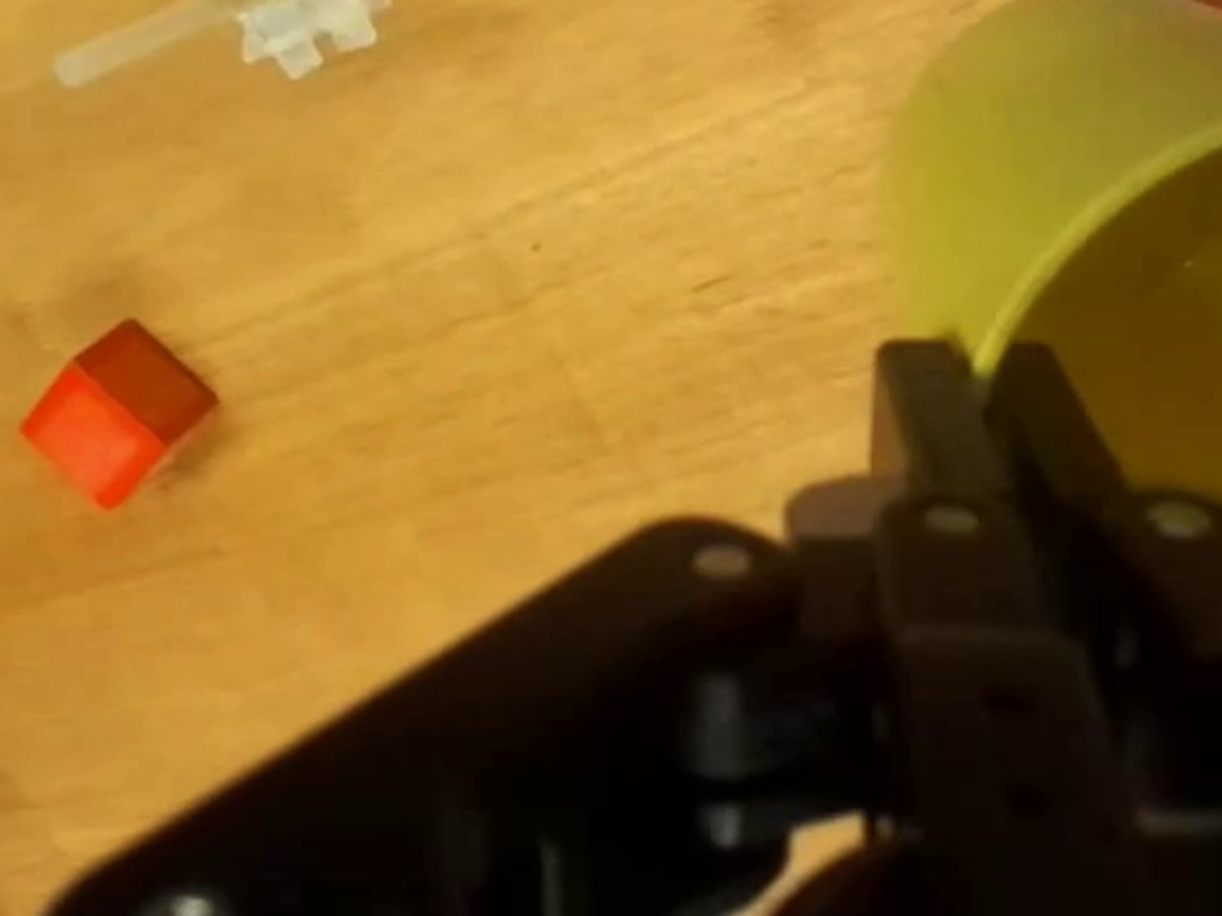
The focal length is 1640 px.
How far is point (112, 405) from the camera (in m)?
0.463
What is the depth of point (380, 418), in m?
0.470
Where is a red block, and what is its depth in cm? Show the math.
Location: (126, 403)
Opposite edges: (61, 469), (173, 354)
Span in pixels = sqrt((173 - 61)^2 + (469 - 354)^2) = 161 px
Real span: about 4.6 cm
Depth = focal length * real span / span in pixels = 1640 * 4.6 / 161 = 46.9 cm
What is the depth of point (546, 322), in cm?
43.7
